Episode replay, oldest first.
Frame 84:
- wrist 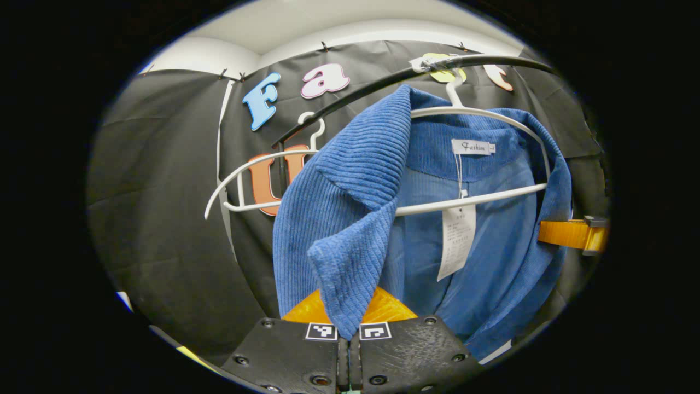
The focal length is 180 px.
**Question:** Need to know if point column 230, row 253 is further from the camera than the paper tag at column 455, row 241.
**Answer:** yes

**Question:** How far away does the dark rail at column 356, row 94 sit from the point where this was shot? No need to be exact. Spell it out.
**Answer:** nineteen centimetres

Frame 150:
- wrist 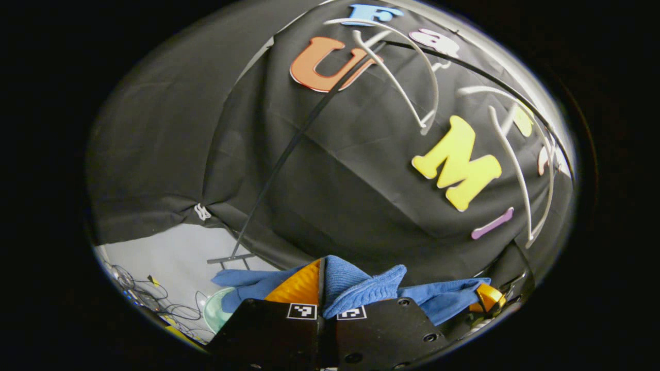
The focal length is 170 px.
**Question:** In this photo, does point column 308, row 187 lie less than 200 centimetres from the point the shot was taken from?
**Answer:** yes

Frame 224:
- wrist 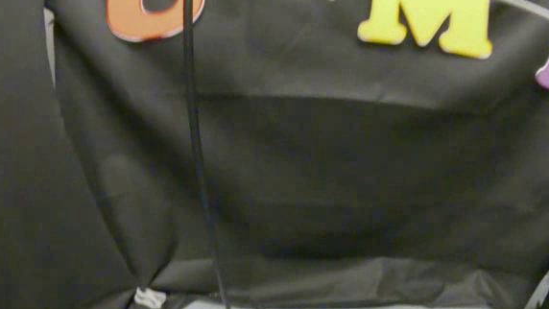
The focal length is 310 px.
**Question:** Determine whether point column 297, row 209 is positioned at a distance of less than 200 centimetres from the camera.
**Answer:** yes

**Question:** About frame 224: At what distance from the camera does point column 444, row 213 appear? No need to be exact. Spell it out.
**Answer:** seventy-five centimetres

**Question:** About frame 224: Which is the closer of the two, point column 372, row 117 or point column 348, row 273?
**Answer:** point column 372, row 117

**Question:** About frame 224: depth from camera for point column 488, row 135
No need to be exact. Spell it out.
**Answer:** sixty-three centimetres

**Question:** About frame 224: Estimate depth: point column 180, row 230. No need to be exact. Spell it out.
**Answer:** ninety-four centimetres

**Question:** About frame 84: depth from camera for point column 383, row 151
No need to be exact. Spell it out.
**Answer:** ten centimetres

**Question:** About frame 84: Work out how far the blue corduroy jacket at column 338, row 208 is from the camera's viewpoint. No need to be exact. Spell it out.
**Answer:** twelve centimetres

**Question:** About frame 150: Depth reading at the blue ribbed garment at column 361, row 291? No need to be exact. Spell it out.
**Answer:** eight centimetres

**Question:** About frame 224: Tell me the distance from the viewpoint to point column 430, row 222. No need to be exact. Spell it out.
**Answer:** seventy-seven centimetres

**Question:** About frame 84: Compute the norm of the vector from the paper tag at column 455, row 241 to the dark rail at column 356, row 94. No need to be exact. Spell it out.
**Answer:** twenty-three centimetres

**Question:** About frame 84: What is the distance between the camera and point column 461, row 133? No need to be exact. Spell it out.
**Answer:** twelve centimetres

